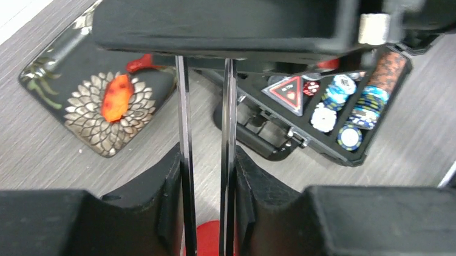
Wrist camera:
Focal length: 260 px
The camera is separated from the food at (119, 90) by 40.0 cm.
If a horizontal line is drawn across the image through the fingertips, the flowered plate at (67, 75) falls above it.
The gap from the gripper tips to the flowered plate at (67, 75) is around 35.3 cm.
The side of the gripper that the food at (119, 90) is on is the left.
